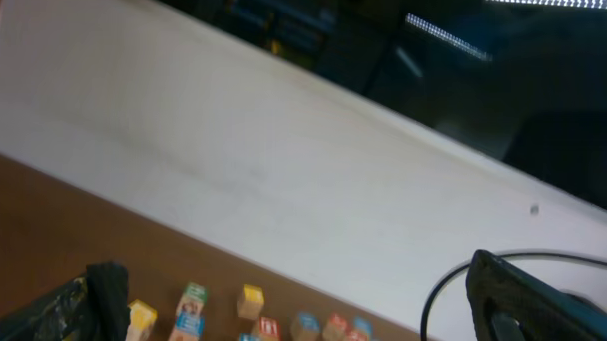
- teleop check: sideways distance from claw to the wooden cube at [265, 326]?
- Left 30 mm.
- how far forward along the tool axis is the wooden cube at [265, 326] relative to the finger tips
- About 224 mm.
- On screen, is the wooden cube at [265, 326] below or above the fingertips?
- Below.
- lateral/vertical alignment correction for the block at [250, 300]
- Left 55 mm, down 324 mm.
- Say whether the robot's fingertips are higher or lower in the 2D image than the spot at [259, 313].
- Higher.
